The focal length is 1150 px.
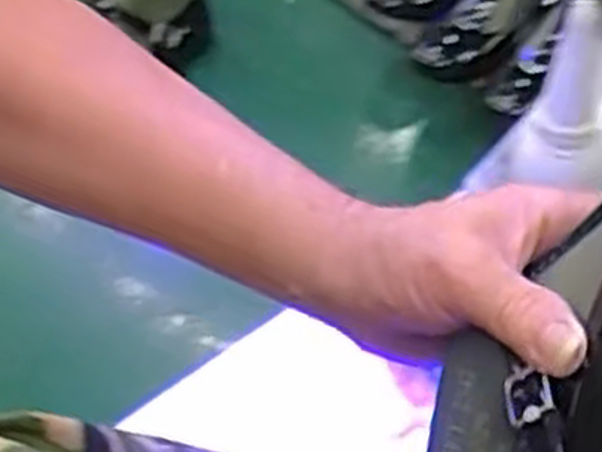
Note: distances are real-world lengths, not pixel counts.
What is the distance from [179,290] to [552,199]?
1.884ft

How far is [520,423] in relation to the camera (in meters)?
0.417

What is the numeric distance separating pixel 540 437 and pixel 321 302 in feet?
0.373

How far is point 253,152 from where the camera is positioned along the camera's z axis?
492 millimetres

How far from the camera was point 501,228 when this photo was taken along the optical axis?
45.2cm

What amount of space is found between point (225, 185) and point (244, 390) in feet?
3.945

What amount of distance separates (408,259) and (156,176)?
11.6cm

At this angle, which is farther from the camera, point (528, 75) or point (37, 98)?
point (528, 75)

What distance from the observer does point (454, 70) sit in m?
1.080

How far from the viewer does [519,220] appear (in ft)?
1.492

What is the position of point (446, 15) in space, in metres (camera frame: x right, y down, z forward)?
(0.141, -0.203, 1.111)

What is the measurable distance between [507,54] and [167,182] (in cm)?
64.5

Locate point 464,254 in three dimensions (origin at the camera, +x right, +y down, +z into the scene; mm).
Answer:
(63, 11, 437)

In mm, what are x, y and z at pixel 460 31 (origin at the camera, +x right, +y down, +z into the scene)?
(149, -182, 1078)

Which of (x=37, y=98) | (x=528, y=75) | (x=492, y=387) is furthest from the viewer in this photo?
(x=528, y=75)

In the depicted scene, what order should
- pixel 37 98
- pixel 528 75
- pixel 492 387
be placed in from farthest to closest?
pixel 528 75 > pixel 37 98 > pixel 492 387

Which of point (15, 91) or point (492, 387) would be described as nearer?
point (492, 387)

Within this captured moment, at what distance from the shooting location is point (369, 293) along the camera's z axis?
0.459m

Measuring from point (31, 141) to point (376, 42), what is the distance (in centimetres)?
77.1

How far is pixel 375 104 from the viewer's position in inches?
49.05

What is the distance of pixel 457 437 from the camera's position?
45.1 centimetres

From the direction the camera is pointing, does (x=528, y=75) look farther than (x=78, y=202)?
Yes

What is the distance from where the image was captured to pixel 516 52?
106.4 cm
